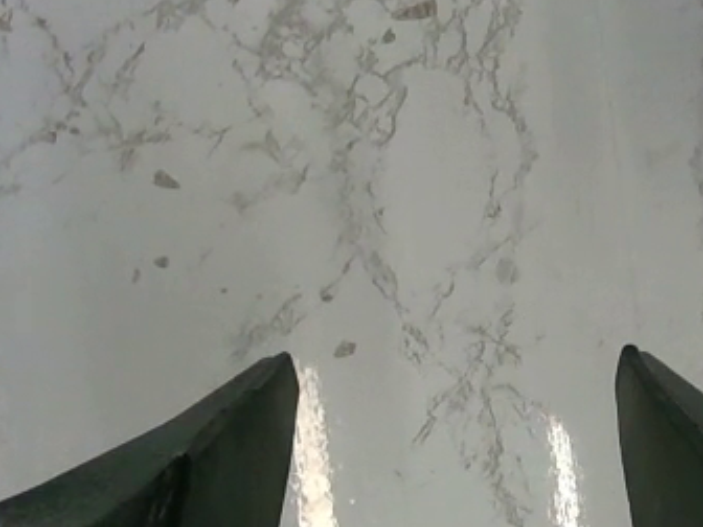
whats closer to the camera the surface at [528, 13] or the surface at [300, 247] the surface at [300, 247]
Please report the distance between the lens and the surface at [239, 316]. 35.3 centimeters
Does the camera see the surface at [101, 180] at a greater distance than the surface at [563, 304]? no
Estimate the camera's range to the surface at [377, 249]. 37.9 centimeters
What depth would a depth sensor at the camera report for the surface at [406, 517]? 37.0 centimeters
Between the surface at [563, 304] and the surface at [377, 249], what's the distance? 10.6 centimeters
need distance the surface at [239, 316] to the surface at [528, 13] 21.9 centimeters
